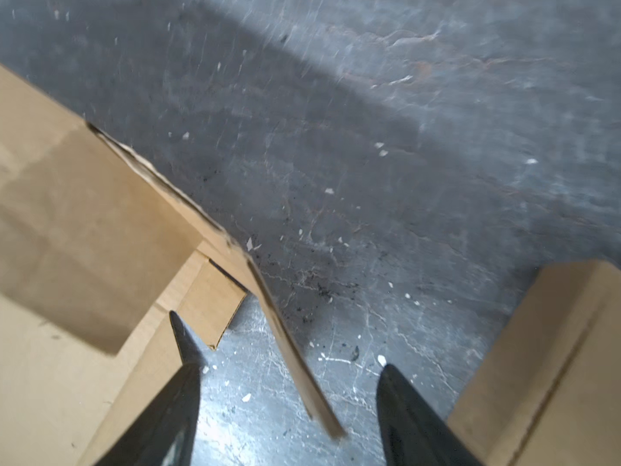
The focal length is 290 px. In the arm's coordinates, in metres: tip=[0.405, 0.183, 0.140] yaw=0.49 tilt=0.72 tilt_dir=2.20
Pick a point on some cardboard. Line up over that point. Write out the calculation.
Cardboard: at (593, 387)
Where the gripper would land: (307, 326)
Offset right in the image ≈ 0.144 m
Offset up in the image ≈ -0.019 m
Image right, in the arm's axes = (cos(yaw), sin(yaw)) = (cos(0.49), sin(0.49)) = (0.882, 0.471)
Image up, in the arm's axes = (-sin(yaw), cos(yaw)) = (-0.471, 0.882)
Move = offset right × image right + offset up × image up = 0.144 × (0.882, 0.471) + (-0.019) × (-0.471, 0.882) = (0.136, 0.051) m
Target = tip + move = (0.405, 0.183) + (0.136, 0.051) = (0.541, 0.234) m
Distance to move = √(0.136² + 0.051²) = 0.145 m
Lined up before moving (within 0.02 m)? 0.145 ≥ 0.02, so no
